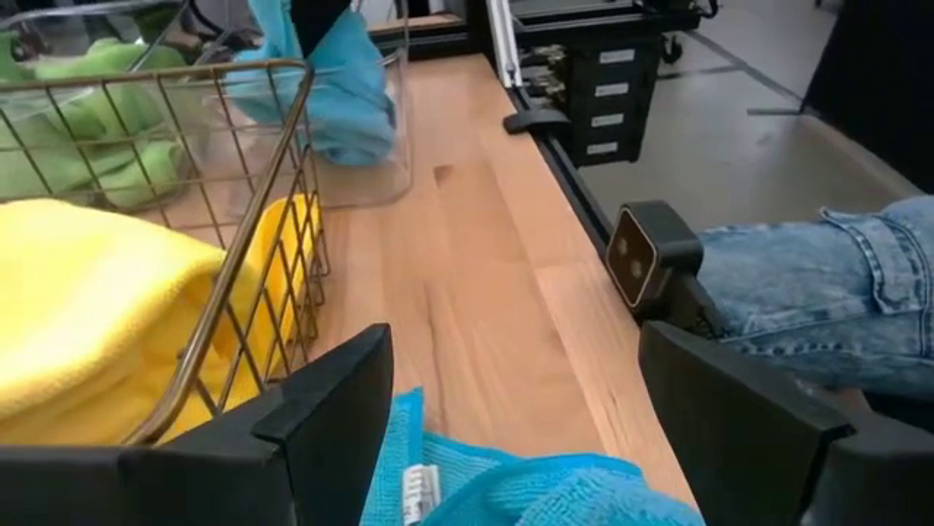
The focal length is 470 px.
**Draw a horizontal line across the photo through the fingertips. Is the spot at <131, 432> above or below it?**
Below.

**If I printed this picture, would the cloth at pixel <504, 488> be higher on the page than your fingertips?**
No.

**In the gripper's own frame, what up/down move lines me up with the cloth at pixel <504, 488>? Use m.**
Down 0.081 metres.

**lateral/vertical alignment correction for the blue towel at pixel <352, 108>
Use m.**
Left 0.098 metres and up 0.047 metres.

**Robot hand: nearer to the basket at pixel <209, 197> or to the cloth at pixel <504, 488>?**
The cloth.

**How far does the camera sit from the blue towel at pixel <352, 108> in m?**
0.347 metres.

